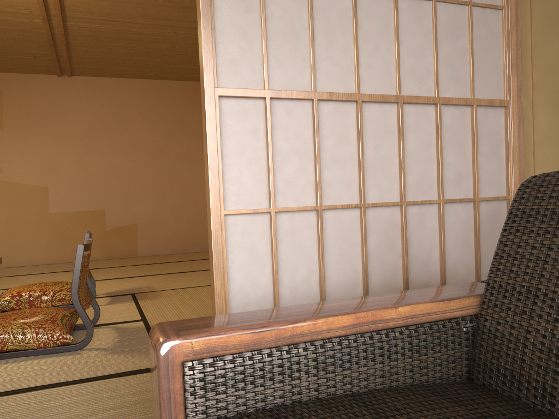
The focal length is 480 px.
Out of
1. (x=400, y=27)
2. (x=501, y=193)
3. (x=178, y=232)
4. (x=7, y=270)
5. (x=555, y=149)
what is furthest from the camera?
(x=178, y=232)

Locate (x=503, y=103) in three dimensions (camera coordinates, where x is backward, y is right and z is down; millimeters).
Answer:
(-1500, 694, -357)

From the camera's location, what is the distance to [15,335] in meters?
2.38

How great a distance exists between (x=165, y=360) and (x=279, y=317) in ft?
0.68

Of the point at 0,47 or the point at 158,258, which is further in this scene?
the point at 158,258

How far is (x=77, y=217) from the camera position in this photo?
6545mm

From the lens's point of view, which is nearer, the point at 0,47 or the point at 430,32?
the point at 430,32

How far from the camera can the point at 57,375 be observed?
2.13 m

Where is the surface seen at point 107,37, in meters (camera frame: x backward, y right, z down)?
(-5.08, -1.81, -1.90)

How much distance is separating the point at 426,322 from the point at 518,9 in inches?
44.0

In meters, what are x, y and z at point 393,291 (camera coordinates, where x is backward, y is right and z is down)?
(-2.66, 0.63, 0.40)

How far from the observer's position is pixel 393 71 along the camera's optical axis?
9.48 feet

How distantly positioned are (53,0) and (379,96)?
12.4 feet

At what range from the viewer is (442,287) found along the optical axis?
40.7 inches

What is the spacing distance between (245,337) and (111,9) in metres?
4.38

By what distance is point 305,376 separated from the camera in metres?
0.81

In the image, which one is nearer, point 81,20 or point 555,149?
point 555,149

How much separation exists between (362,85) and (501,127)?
1141 mm

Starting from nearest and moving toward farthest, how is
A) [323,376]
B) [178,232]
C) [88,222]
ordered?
1. [323,376]
2. [88,222]
3. [178,232]

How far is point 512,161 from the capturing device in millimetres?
1513

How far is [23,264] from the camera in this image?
6323 millimetres

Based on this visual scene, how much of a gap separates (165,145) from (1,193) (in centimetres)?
218

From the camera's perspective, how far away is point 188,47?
5.51m
